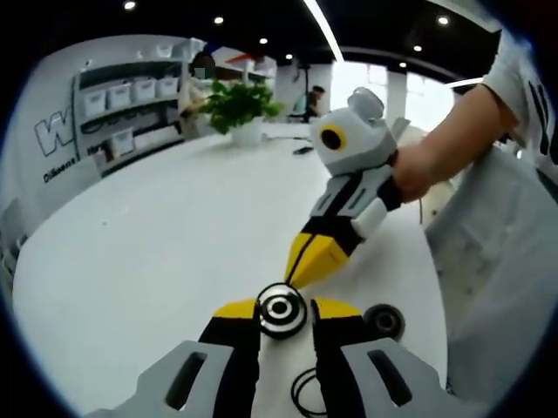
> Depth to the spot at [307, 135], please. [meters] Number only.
0.976
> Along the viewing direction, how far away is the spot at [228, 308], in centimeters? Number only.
9.0
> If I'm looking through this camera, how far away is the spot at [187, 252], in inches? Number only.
8.4
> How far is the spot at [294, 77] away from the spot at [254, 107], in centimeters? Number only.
152.7
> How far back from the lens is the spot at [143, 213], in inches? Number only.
11.6
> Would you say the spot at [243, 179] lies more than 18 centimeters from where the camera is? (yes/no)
yes
